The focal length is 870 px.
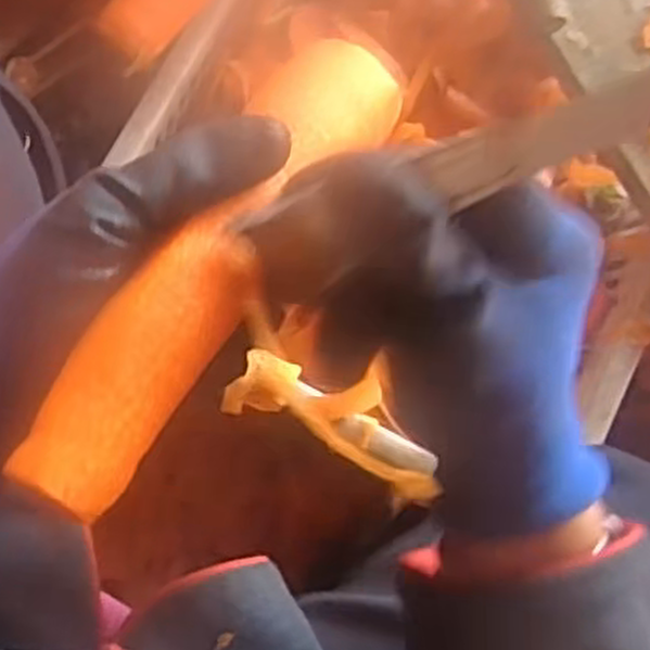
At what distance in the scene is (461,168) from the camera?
273 millimetres

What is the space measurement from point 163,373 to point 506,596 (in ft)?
0.465

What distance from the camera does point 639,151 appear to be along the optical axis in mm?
564

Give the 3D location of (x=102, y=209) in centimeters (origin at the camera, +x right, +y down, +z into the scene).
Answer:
(-7.1, -3.7, 26.5)

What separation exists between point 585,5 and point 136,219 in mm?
415

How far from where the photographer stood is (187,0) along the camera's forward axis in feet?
1.702

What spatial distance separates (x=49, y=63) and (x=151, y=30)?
0.219ft

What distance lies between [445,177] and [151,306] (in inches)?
3.92

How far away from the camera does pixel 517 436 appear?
11.24 inches

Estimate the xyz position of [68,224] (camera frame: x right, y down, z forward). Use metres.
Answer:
(-0.081, -0.032, 0.263)

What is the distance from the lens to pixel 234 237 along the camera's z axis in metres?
0.279

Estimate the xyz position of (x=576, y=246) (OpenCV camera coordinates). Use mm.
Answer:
(78, -26, 287)

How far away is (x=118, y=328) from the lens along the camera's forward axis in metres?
0.263

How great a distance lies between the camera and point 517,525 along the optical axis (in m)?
0.296

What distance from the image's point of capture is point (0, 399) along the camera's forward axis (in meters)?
0.269

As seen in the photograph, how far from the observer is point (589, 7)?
0.573 meters
